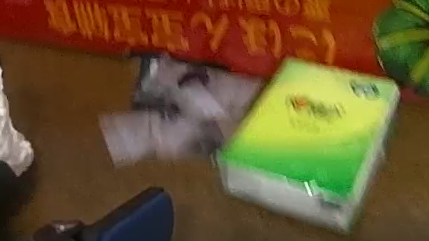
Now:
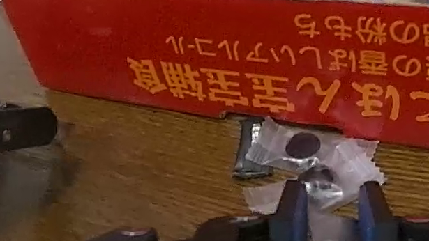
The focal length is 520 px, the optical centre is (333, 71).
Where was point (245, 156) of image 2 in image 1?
[142, 88]
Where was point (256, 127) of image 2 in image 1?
[154, 63]
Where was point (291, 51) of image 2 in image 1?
out of view
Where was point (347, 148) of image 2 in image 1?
[234, 81]
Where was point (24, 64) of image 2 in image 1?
out of view
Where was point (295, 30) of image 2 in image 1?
out of view
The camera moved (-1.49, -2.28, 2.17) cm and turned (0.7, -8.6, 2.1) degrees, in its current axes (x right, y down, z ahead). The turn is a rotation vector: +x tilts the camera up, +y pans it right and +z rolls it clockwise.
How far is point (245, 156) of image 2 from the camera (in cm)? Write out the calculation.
Same point in image 1: (142, 88)
Lens distortion: too large to triangulate
Depth ≈ 21.4 cm
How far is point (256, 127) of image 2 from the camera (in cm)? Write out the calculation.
Same point in image 1: (154, 63)
Lens distortion: too large to triangulate
Depth ≈ 22.3 cm
